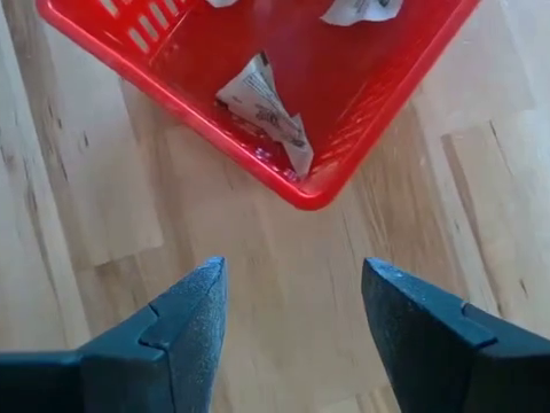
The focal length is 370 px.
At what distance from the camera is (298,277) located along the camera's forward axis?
0.542 feet

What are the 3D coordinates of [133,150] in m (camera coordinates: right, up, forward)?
(-0.065, 0.026, 0.169)

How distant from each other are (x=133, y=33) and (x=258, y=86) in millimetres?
55

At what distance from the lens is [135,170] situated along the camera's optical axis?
16.8 centimetres

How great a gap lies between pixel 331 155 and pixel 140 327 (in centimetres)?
9.4

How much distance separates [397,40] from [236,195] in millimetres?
100

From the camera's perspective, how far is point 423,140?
6.65 inches

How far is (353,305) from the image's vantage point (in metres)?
0.164

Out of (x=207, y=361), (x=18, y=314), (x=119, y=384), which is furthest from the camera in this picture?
(x=18, y=314)

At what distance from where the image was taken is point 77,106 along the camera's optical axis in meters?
0.171

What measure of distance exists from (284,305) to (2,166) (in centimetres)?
14.6

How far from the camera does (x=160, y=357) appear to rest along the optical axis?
0.056 m

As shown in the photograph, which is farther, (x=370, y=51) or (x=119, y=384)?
(x=370, y=51)

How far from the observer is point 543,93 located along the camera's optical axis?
170mm

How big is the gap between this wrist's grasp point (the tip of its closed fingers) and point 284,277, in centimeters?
5.7

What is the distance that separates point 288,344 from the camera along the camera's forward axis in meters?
0.163

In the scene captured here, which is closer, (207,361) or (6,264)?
(207,361)

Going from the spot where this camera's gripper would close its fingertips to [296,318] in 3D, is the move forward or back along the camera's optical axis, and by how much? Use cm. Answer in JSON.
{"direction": "forward", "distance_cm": 5.5}

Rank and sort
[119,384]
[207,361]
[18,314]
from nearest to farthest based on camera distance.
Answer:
[119,384]
[207,361]
[18,314]

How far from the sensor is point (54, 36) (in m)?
0.173

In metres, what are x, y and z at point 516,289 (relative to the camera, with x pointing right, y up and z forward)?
(0.106, -0.036, 0.165)

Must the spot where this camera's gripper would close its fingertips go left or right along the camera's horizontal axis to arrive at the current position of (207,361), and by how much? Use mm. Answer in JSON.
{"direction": "left", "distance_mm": 23}

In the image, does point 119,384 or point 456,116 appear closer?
point 119,384

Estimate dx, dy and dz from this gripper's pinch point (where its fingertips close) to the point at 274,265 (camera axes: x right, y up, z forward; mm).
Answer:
(-8, -7, 56)

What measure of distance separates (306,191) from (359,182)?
0.060 meters

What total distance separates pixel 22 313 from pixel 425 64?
192mm

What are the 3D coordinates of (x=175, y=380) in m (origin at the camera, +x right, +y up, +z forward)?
(-0.017, -0.029, 0.062)
